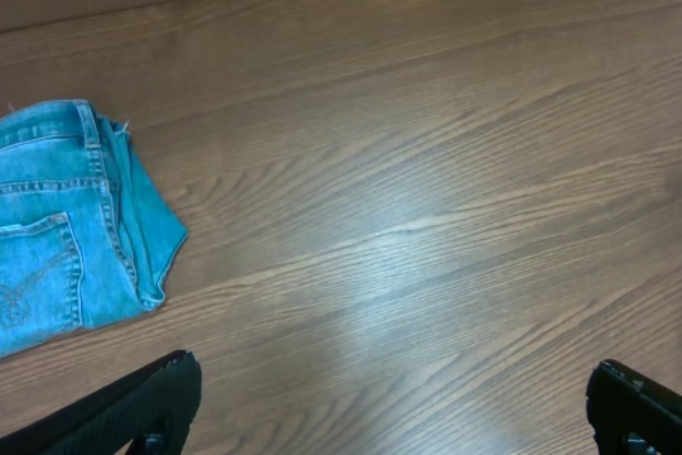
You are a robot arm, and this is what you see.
In the gripper's forward direction, the gap from the tips to the denim @ (87,231) measures 11.4 in.
The lateral offset of the denim @ (87,231) from the gripper fingertips is 12.1 in to the left.
